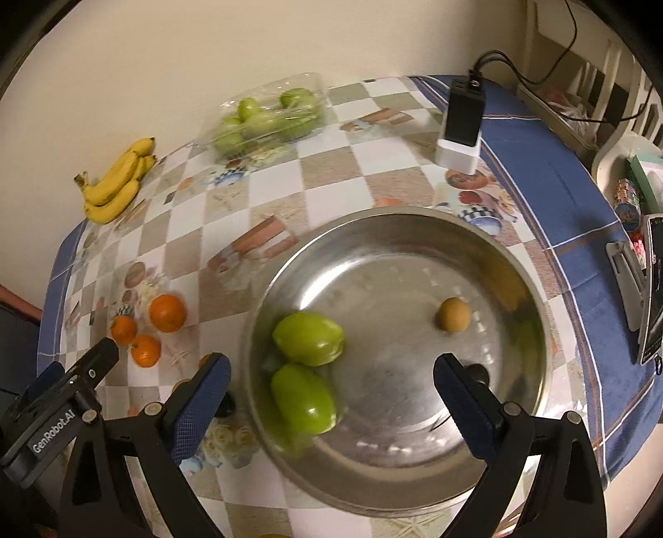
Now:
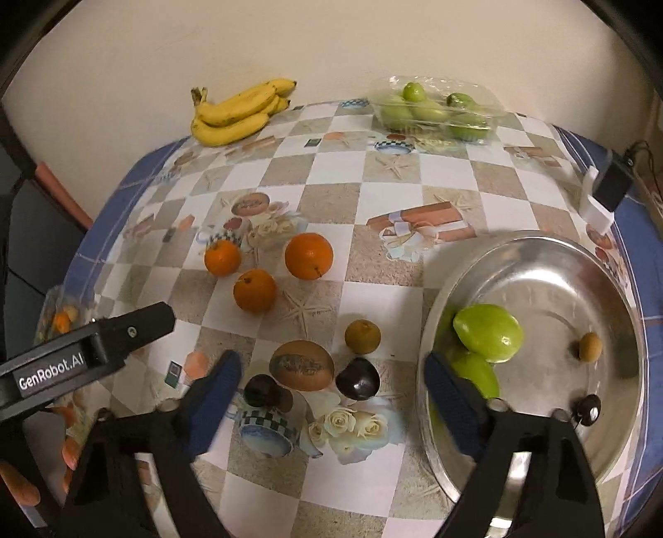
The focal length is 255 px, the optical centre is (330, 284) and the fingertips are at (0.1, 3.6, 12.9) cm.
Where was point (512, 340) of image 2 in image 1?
[329, 341]
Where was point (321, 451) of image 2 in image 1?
[220, 461]
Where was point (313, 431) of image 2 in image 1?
[210, 447]
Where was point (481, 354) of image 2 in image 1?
[299, 362]
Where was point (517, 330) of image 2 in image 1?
[330, 329]
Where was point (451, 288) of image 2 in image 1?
[257, 309]
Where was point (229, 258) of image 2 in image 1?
[127, 330]
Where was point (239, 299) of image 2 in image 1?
[137, 361]
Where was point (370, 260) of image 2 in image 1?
[213, 299]
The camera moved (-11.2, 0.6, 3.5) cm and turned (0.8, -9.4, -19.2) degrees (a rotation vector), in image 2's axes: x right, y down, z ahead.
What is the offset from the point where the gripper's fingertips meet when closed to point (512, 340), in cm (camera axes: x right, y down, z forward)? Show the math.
Match in image 1: (329, 341)
Lens distortion: too large to triangulate
Depth by eye: about 13.4 cm
Right of the camera: about 12.1 cm
Down from the camera: about 3.7 cm
From the fingertips = (right, down, depth) - fingertips = (12.1, 3.7, 13.4) - (0.1, 3.6, 12.9) = (12.0, 0.1, 0.5) cm
Would the fingertips close on that exact spot? no
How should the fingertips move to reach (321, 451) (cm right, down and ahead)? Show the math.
Match in image 1: (220, 461)
Lens distortion: too large to triangulate
Depth by eye: about 15.5 cm
Right of the camera: about -0.6 cm
Down from the camera: about 12.0 cm
From the fingertips = (right, down, depth) - fingertips = (-0.6, 12.0, 15.5) - (0.1, 3.6, 12.9) = (-0.7, 8.4, 2.6) cm
Would the fingertips close on that exact spot? no
